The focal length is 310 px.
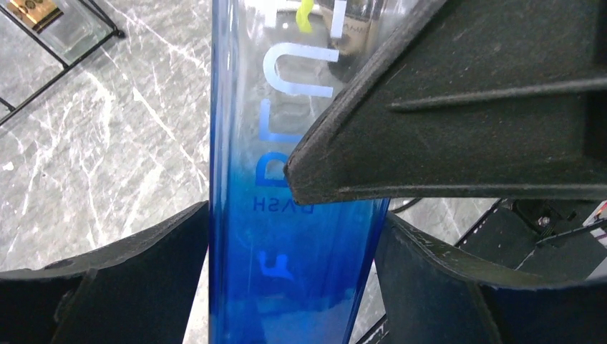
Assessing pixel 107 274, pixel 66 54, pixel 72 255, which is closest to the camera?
pixel 107 274

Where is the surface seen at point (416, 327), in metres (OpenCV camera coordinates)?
(0.033, 0.044, 0.089)

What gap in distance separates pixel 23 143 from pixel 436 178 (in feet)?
1.663

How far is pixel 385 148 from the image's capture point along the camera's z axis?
80 mm

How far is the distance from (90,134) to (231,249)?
1.290 ft

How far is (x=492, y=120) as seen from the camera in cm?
7.3

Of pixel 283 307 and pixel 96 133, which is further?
pixel 96 133

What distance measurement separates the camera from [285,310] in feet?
0.399

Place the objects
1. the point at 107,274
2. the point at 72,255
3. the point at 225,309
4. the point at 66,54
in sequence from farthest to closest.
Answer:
1. the point at 66,54
2. the point at 72,255
3. the point at 225,309
4. the point at 107,274

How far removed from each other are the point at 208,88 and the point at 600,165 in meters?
0.424

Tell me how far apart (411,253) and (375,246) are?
31mm

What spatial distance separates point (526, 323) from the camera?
1.99 inches

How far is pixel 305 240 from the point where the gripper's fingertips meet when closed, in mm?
39

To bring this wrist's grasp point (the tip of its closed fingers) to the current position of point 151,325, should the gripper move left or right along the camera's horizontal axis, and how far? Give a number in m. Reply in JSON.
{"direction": "left", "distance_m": 0.038}

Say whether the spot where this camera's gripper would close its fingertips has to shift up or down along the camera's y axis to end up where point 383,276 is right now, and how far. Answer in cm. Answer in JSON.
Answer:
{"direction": "down", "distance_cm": 2.4}

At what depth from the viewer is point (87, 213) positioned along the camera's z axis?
37.1 centimetres

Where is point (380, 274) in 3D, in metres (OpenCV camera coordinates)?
(0.033, 0.042, 0.129)

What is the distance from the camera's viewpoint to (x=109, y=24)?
0.432m

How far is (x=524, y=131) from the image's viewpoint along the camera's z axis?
0.238 ft

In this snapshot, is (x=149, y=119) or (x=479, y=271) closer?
(x=479, y=271)

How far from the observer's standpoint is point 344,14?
89mm

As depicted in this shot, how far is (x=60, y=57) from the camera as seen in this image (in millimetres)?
400

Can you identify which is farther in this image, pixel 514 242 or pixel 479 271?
pixel 514 242

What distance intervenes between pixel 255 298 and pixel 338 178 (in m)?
0.064

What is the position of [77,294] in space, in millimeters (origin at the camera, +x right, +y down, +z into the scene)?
(-44, 24, 60)

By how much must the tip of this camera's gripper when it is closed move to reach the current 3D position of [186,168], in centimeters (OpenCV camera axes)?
(-14.1, -2.5, 24.2)

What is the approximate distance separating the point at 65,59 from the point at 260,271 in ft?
1.491
